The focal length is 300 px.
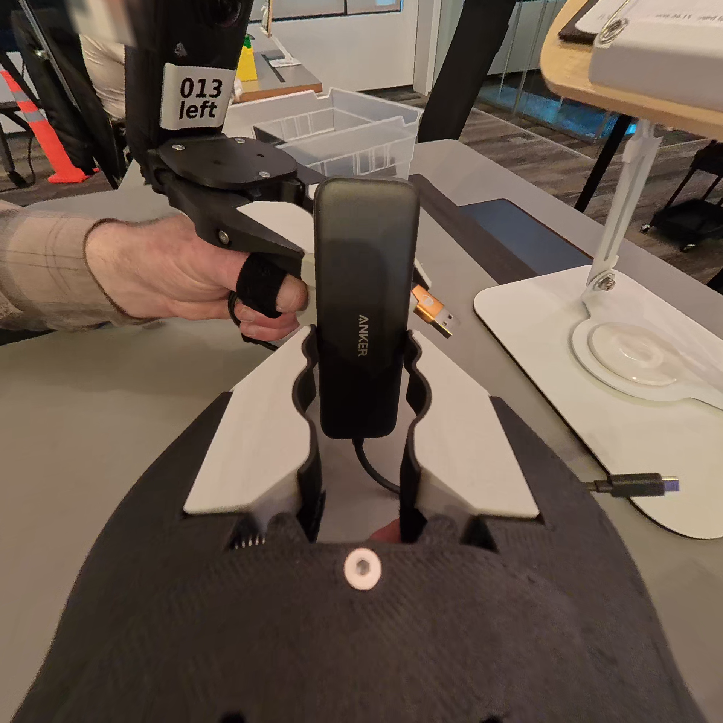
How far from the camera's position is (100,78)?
1413mm

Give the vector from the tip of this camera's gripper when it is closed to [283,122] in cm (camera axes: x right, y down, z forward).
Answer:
(-11.9, -34.6, 30.6)

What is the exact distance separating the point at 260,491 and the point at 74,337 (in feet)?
1.10

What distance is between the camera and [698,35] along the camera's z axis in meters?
0.12

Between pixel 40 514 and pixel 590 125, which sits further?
pixel 590 125

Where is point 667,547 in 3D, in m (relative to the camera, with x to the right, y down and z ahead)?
(0.165, 0.101, 0.164)

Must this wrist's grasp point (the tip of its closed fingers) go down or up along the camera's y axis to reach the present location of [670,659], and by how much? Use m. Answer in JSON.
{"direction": "down", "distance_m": 0.059}

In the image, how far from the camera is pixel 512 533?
0.06 metres

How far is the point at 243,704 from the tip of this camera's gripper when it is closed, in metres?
0.13

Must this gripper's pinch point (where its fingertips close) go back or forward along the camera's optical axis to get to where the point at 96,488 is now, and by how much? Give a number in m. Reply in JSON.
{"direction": "forward", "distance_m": 0.044}

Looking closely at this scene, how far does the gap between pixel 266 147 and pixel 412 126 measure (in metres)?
0.27

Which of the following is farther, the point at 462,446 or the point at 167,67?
the point at 167,67

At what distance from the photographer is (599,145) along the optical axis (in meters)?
2.70

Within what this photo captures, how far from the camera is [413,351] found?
119 millimetres

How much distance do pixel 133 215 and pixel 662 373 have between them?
2.081ft

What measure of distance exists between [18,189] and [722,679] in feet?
13.84

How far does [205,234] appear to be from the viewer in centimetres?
13.9

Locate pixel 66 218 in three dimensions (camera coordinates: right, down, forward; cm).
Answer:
(-18.6, -9.0, 19.1)

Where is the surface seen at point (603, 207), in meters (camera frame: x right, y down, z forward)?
(1.602, -1.019, 2.009)

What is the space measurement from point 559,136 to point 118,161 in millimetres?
3605

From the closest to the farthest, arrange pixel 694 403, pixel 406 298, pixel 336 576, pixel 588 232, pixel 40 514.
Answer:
pixel 336 576 < pixel 406 298 < pixel 40 514 < pixel 694 403 < pixel 588 232

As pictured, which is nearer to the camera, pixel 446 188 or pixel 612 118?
pixel 446 188

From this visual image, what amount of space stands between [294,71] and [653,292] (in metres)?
2.13

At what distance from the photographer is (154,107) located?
14.3cm

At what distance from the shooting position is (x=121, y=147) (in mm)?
1705

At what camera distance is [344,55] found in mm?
3857

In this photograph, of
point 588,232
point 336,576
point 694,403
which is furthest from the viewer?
point 588,232
